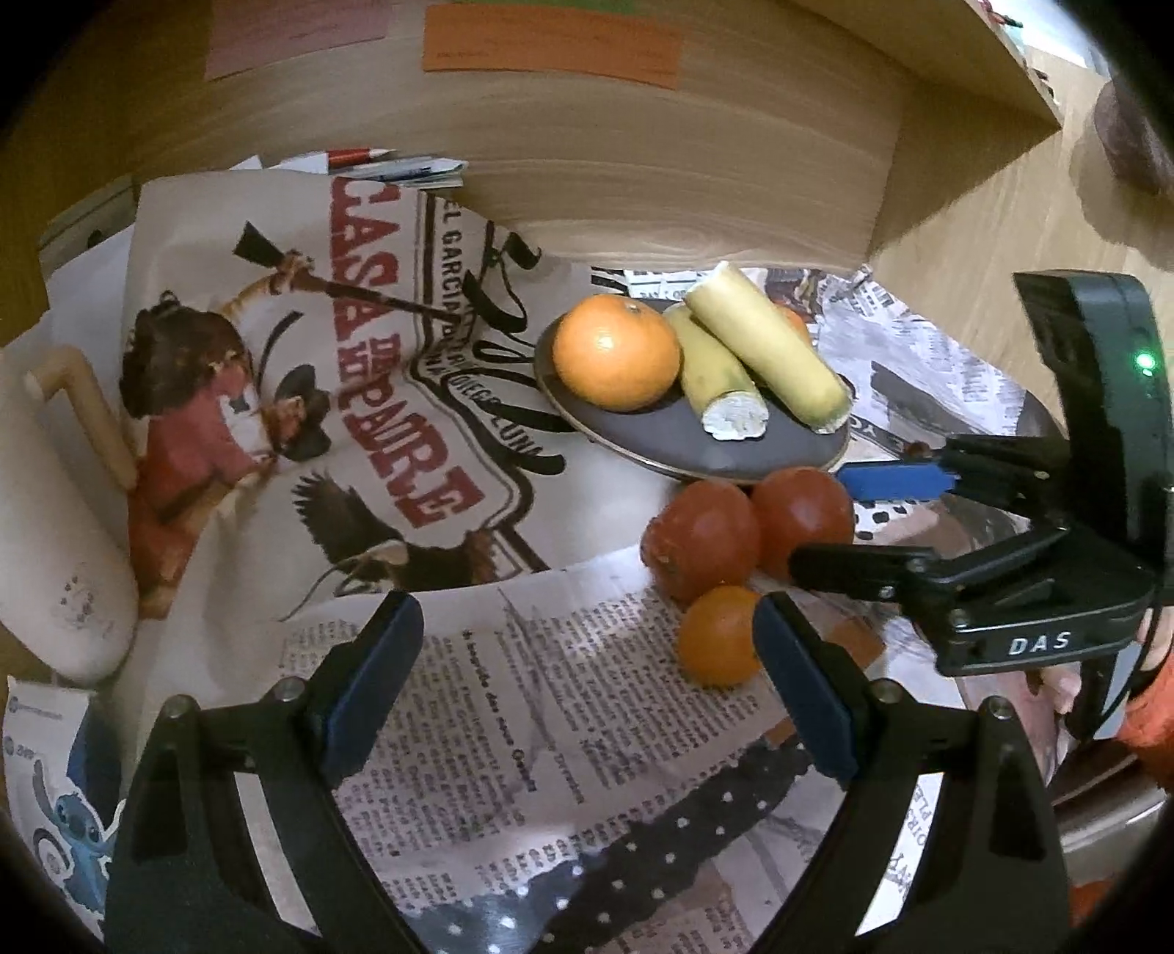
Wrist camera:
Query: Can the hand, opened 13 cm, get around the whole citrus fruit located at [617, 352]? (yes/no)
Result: yes
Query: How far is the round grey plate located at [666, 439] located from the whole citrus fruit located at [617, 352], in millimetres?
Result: approx. 52 mm
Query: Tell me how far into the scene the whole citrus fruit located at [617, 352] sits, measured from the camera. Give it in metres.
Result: approx. 0.208 m
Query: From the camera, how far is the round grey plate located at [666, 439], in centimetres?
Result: approx. 22.9 cm
